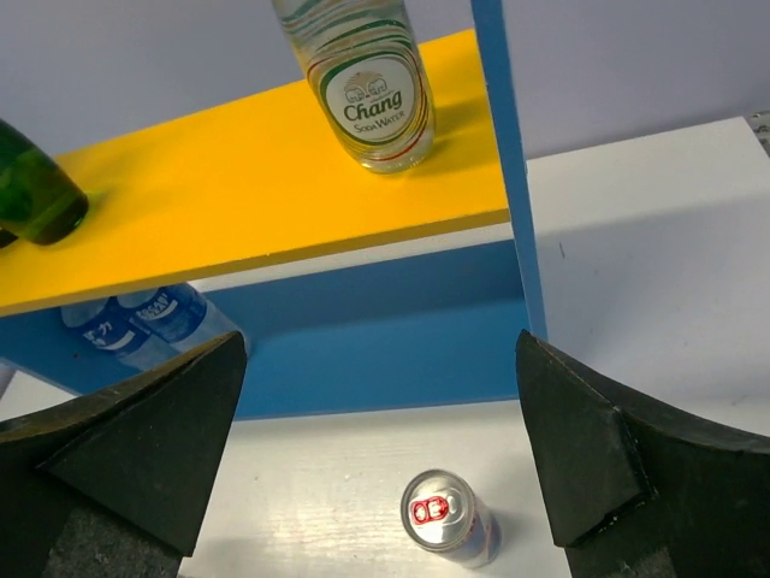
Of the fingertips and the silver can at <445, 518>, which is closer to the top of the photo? the fingertips
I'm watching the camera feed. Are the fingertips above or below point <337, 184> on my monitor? below
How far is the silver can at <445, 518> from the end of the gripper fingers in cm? 22 cm
